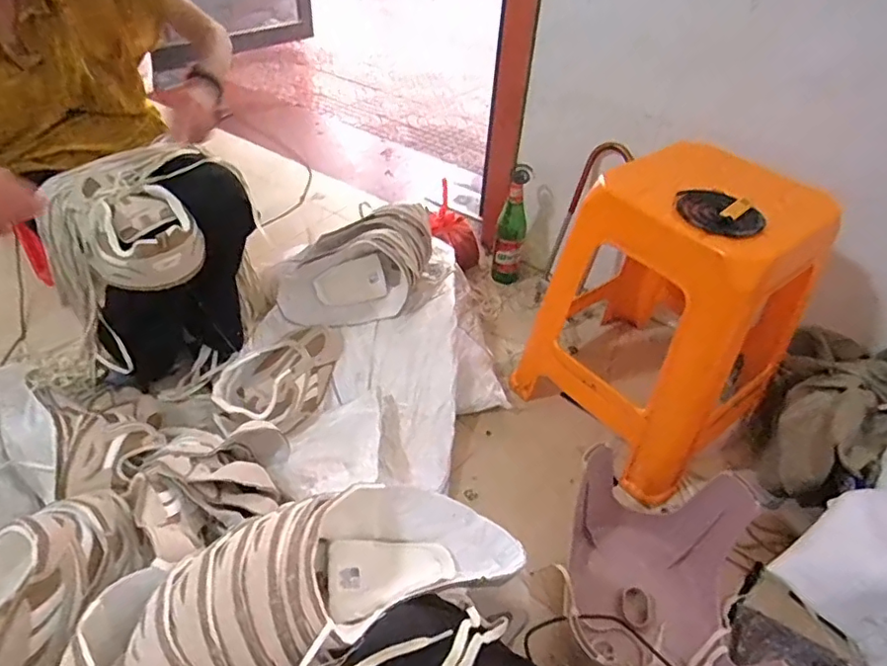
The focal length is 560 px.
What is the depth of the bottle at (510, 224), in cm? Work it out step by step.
Edge pixels: (522, 163), (503, 284)
True span ≈ 29.4 cm
Apparent span = √((522 - 503)² + (284 - 163)²) = 122 px
Distance = focal length × true span / apparent span = 560 × 29.4 / 122 = 135.0 cm
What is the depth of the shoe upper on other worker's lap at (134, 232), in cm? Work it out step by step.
Edge pixels: (85, 240), (205, 240)
True span ≈ 18.6 cm
Apparent span = 205 - 85 = 120 px
Distance = focal length × true span / apparent span = 560 × 18.6 / 120 = 86.8 cm
